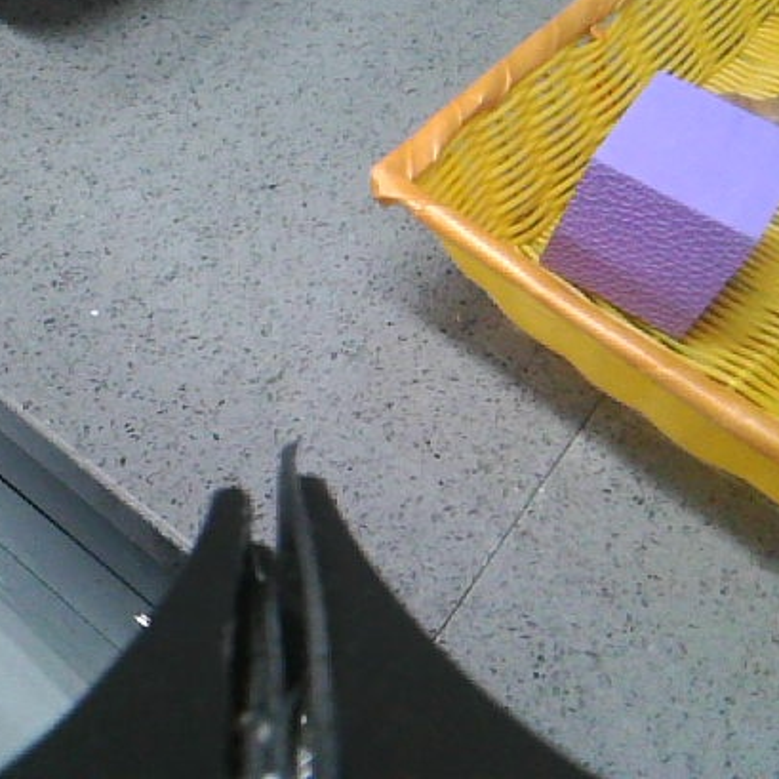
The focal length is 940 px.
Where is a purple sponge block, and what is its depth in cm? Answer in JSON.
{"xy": [682, 189], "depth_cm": 31.6}
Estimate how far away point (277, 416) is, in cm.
35.1
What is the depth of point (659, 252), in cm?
33.0
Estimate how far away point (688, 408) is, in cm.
28.4
